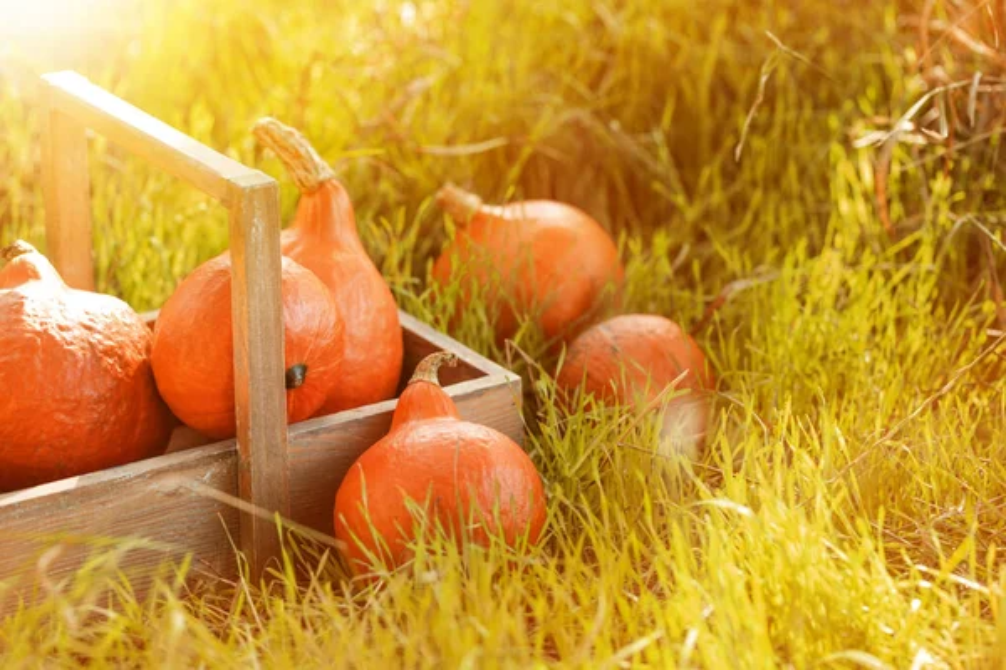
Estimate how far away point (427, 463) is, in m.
2.305
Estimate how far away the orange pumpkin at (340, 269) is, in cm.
247.9
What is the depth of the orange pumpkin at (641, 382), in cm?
256.9
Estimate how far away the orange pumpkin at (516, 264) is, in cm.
271.2
